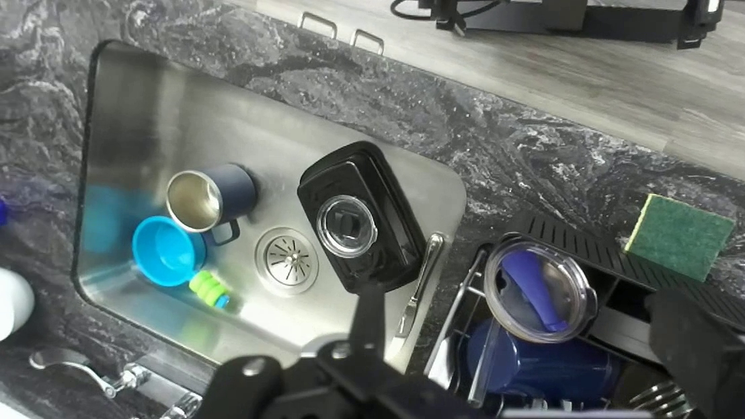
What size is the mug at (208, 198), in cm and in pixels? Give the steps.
Actual span ~ 11.3 cm
Opposite edges: (192, 232), (226, 164)
Span in the image = sqrt((226 - 192)**2 + (232 - 164)**2) = 76 px
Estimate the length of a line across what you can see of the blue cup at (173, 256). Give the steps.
Actual span ~ 12.5 cm
Opposite edges: (133, 235), (198, 270)
Span in the image = sqrt((198 - 133)**2 + (270 - 235)**2) = 74 px
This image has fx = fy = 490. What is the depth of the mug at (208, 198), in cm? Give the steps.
Depth = focal length * actual span / span in the image = 490 * 11.3 / 76 = 72.9 cm
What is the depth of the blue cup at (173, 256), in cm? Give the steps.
Depth = focal length * actual span / span in the image = 490 * 12.5 / 74 = 82.8 cm
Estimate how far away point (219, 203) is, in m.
0.710
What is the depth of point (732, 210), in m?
0.484
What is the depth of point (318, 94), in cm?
57.6
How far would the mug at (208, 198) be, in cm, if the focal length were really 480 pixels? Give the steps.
Depth = focal length * actual span / span in the image = 480 * 11.3 / 76 = 71.4 cm
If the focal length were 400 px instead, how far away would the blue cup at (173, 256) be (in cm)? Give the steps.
Depth = focal length * actual span / span in the image = 400 * 12.5 / 74 = 67.6 cm
